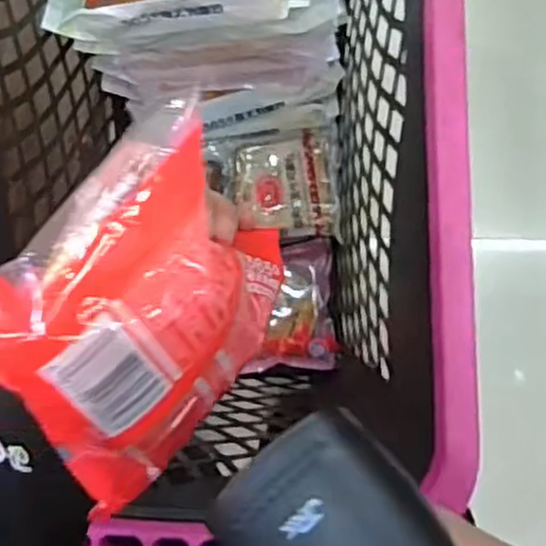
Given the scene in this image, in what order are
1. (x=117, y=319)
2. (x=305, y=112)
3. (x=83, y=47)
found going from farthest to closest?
(x=305, y=112) → (x=83, y=47) → (x=117, y=319)

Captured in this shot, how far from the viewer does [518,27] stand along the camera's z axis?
131.3cm

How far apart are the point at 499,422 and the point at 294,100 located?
31.84 inches

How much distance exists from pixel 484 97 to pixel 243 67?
0.732 m

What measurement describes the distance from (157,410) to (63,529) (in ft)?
0.337

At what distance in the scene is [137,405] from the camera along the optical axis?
0.281 meters

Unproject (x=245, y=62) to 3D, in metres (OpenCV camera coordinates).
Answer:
(-0.028, -0.220, 0.758)

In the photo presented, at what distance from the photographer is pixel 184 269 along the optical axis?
0.273 metres

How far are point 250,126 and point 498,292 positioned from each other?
2.288ft

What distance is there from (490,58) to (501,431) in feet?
2.159

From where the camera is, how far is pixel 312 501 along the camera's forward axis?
0.812 ft

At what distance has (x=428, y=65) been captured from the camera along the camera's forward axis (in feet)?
1.618

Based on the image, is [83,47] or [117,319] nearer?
[117,319]

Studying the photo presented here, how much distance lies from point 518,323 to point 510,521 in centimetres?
33.1

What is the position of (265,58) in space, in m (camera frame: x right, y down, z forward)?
(-0.007, -0.221, 0.750)

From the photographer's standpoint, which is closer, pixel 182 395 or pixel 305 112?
pixel 182 395

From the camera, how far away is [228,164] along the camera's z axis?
34.16 inches

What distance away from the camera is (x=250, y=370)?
0.901m

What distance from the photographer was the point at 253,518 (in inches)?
9.85

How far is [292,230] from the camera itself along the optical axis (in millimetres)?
842

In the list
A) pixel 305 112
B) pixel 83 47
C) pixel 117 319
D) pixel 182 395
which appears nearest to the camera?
pixel 117 319

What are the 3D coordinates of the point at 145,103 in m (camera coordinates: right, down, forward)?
(-0.149, -0.198, 0.850)
